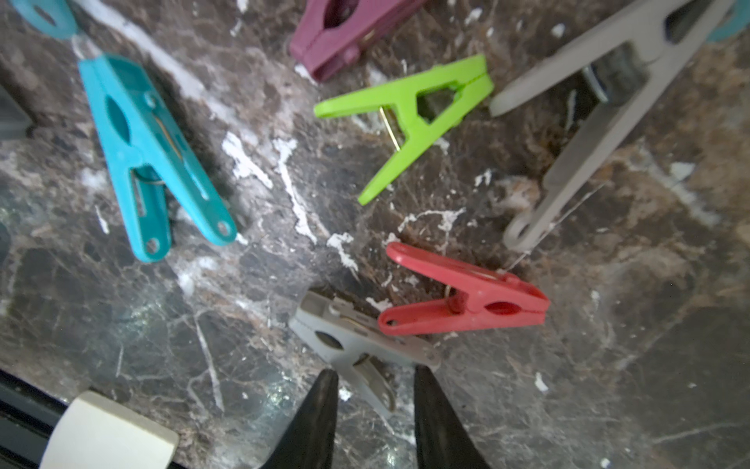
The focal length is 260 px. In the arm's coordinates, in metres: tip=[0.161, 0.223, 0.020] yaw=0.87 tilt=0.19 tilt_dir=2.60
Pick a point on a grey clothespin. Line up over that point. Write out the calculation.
Grey clothespin: at (342, 334)
Spot straight below the gripper: (375, 380)
Gap right in the picture ≈ -0.012 m
Gap up in the picture ≈ 0.019 m
Picture right, in the arm's axes = (cos(yaw), sin(yaw)) = (cos(0.87), sin(0.87)) = (0.645, 0.764)
Picture up, in the arm's axes = (-sin(yaw), cos(yaw)) = (-0.764, 0.645)
Move = gap right × picture right + gap up × picture up = -0.012 × (0.645, 0.764) + 0.019 × (-0.764, 0.645) = (-0.022, 0.003) m
Goal = tip + move = (0.161, 0.223) + (-0.022, 0.003) = (0.139, 0.226) m
Length of the move = √((-0.022)² + 0.003²) = 0.022 m
Already lined up (within 0.02 m)? 0.022 ≥ 0.02, so no
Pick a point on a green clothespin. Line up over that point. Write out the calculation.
Green clothespin: at (465, 77)
Spot straight below the gripper: (375, 380)
Gap right in the picture ≈ 0.023 m
Gap up in the picture ≈ 0.092 m
Picture right, in the arm's axes = (cos(yaw), sin(yaw)) = (cos(0.87), sin(0.87)) = (0.645, 0.764)
Picture up, in the arm's axes = (-sin(yaw), cos(yaw)) = (-0.764, 0.645)
Move = gap right × picture right + gap up × picture up = 0.023 × (0.645, 0.764) + 0.092 × (-0.764, 0.645) = (-0.055, 0.077) m
Goal = tip + move = (0.161, 0.223) + (-0.055, 0.077) = (0.106, 0.300) m
Length of the move = √((-0.055)² + 0.077²) = 0.095 m
Already lined up (within 0.02 m)? 0.095 ≥ 0.02, so no
